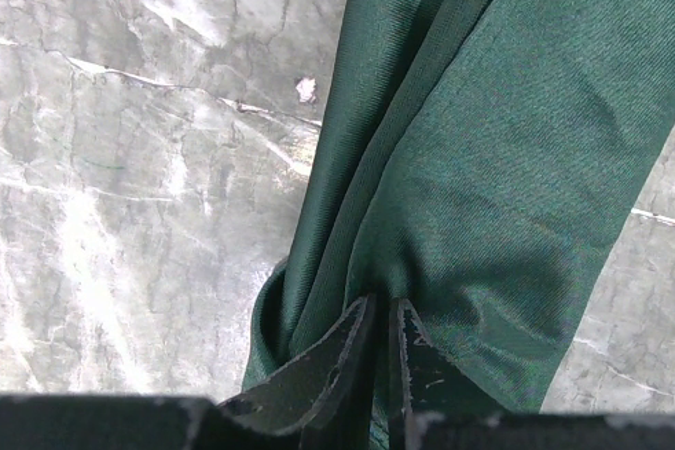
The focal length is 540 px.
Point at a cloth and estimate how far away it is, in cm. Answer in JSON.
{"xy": [523, 51], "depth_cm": 13.1}
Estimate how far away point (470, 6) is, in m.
0.126
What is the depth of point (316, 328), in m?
0.146
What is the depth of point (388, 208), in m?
0.139
